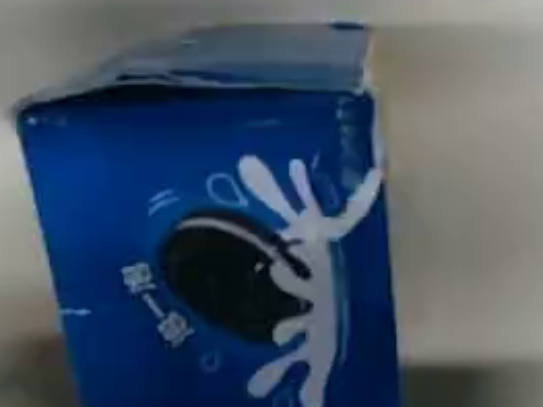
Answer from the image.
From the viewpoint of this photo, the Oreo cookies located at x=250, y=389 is 4.9 in away.
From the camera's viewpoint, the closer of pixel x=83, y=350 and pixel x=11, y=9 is pixel x=83, y=350.
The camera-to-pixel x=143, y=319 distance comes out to 4.8 in.
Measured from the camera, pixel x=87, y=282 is 4.8 in away.
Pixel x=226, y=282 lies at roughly 4.7 in from the camera.
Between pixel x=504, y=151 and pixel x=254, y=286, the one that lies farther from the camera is pixel x=504, y=151.
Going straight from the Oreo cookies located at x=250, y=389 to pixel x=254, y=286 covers 0.7 in.
